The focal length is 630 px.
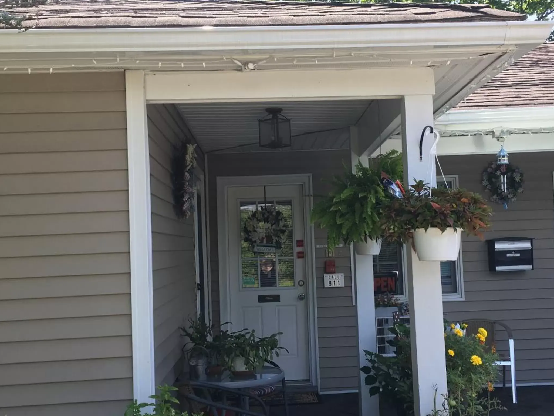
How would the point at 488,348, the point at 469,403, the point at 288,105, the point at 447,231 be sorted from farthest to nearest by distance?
the point at 488,348 > the point at 288,105 > the point at 469,403 > the point at 447,231

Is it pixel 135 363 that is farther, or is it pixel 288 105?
pixel 288 105

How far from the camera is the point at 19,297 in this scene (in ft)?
10.4

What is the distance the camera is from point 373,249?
14.9 ft

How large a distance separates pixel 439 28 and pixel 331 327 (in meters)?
4.13

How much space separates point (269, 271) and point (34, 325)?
372 cm

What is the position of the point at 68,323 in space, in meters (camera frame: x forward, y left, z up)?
(3.19, 1.05, -0.58)

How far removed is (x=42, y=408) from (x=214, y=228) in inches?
144

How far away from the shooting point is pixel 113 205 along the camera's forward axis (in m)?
3.23

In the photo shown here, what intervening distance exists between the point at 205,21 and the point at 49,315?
1.65 meters

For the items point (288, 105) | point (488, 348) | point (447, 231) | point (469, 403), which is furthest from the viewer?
point (488, 348)

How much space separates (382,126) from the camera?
4205 millimetres

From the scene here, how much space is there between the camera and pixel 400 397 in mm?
4533

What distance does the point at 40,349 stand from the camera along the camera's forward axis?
317 cm

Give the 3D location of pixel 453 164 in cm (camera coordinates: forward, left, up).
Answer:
(634, -180, 44)

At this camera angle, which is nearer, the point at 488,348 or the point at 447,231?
the point at 447,231

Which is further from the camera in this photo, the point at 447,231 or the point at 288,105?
the point at 288,105

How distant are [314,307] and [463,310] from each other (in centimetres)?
152

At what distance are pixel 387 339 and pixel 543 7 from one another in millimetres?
10669

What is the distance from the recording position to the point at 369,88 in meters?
3.39

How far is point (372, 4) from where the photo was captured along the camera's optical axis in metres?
3.76

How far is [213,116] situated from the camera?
4785mm

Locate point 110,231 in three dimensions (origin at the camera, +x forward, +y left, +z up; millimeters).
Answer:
(3223, 848, -120)
